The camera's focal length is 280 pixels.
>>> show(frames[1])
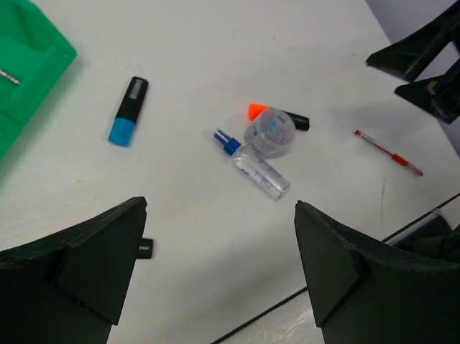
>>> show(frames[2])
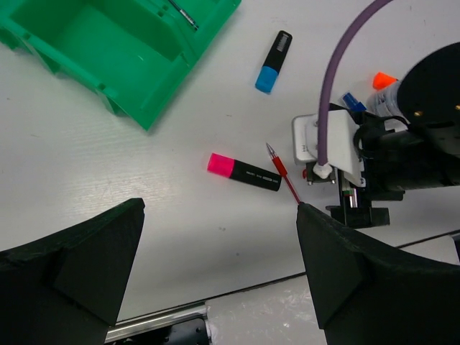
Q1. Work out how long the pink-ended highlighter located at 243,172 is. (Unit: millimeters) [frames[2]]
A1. 106

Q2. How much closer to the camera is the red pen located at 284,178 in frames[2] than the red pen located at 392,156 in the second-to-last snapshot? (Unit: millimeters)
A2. 99

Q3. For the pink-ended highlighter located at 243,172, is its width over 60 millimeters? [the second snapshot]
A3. no

